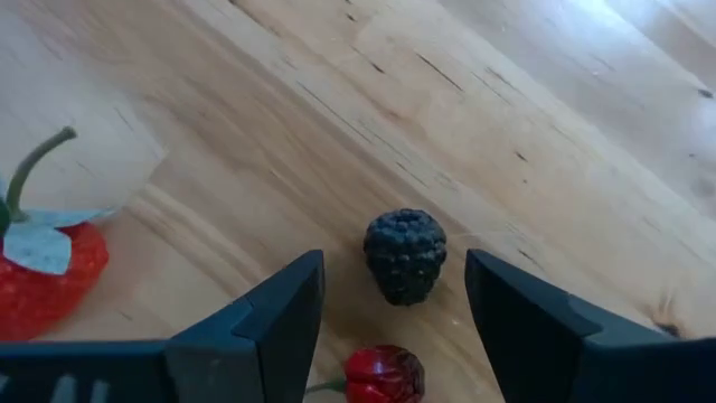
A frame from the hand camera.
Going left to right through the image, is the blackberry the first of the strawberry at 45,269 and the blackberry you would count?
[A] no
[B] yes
A
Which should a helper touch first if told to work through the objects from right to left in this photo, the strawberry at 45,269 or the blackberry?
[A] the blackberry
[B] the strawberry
A
